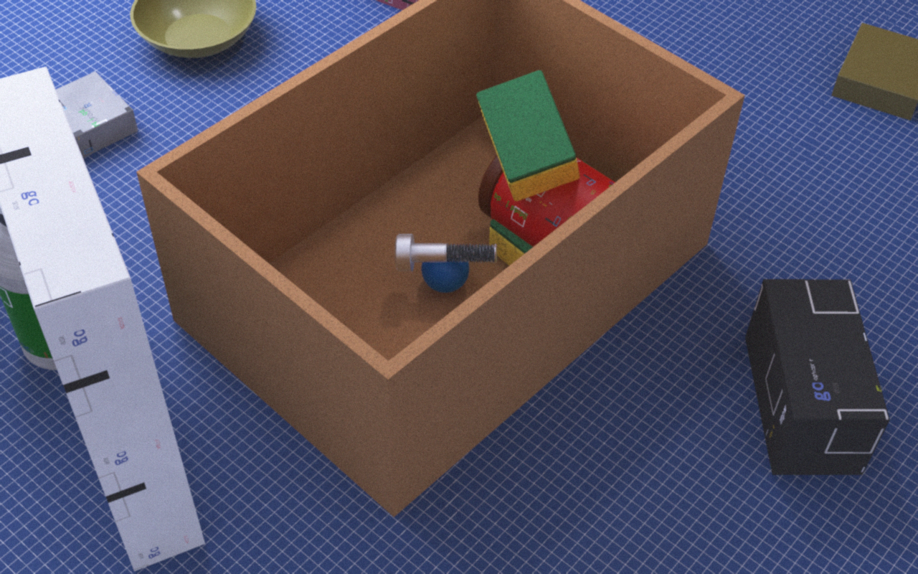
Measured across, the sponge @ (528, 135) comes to 5.6cm.
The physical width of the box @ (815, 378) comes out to 9.5cm.
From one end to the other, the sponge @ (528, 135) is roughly 9.3cm.
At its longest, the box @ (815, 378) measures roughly 15.1cm.
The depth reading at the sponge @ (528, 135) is 98.2cm.
